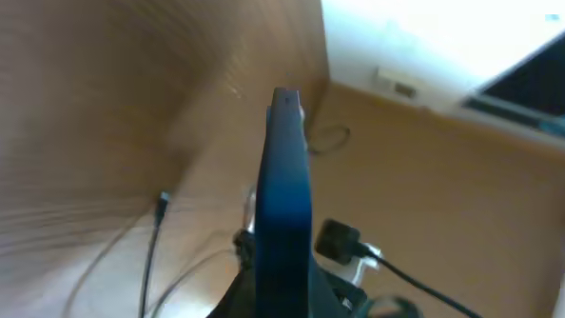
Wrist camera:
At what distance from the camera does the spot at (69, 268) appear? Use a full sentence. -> The spot at (69, 268) lies at roughly 225mm from the camera.
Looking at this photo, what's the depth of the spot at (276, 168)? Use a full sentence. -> In camera coordinates, the spot at (276, 168) has a depth of 75mm.
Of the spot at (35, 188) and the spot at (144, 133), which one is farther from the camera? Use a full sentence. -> As for the spot at (144, 133) and the spot at (35, 188), the farther away is the spot at (144, 133).
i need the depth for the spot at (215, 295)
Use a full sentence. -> Measured from the camera, the spot at (215, 295) is 632mm away.
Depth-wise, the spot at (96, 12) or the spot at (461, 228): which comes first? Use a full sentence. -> Of the spot at (461, 228) and the spot at (96, 12), the one nearer the lens is the spot at (96, 12).
